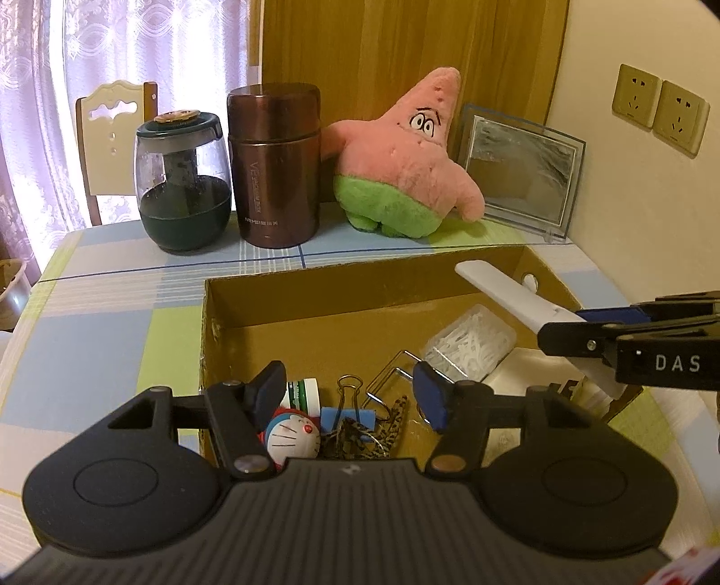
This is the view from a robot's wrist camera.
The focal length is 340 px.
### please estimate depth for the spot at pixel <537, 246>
Roughly 470 mm.

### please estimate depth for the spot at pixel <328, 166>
Roughly 422 mm.

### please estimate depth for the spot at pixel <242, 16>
Roughly 844 mm.

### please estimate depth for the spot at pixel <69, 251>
Roughly 365 mm.

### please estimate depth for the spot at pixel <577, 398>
Roughly 206 mm.

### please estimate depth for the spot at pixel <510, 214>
Roughly 494 mm.

